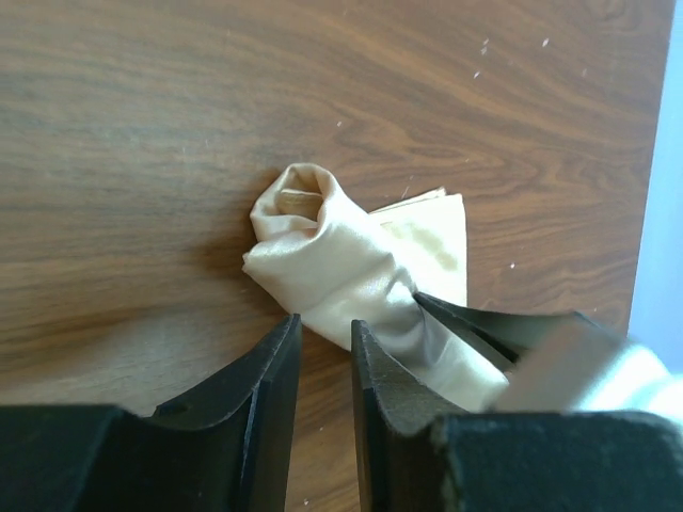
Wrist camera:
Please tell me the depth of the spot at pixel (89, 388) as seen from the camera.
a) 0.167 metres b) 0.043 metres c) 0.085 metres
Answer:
a) 0.167 metres
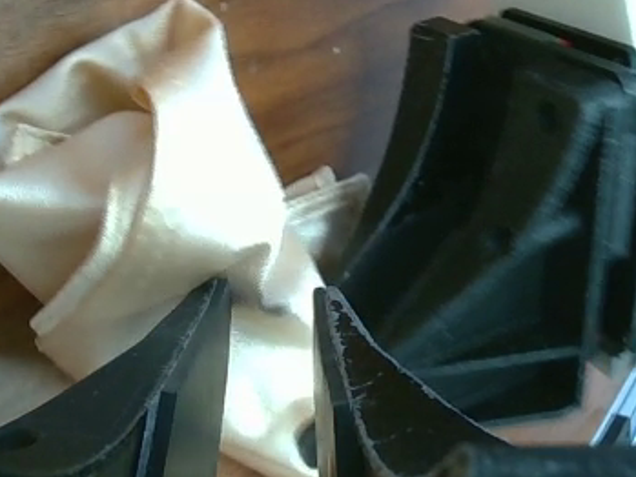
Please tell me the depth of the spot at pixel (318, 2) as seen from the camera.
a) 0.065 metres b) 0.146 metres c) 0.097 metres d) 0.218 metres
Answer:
d) 0.218 metres
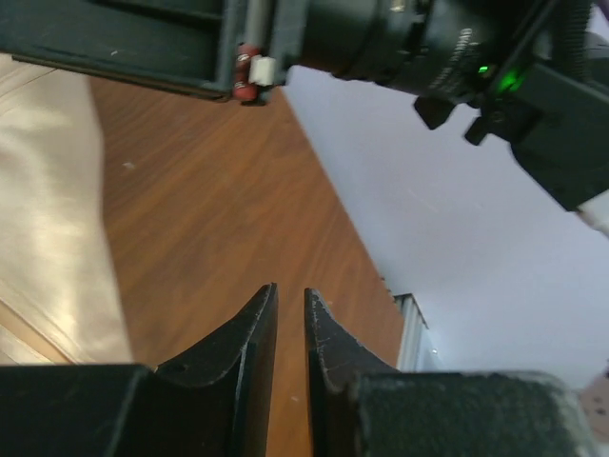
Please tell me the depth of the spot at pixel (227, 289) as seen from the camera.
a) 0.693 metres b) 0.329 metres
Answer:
b) 0.329 metres
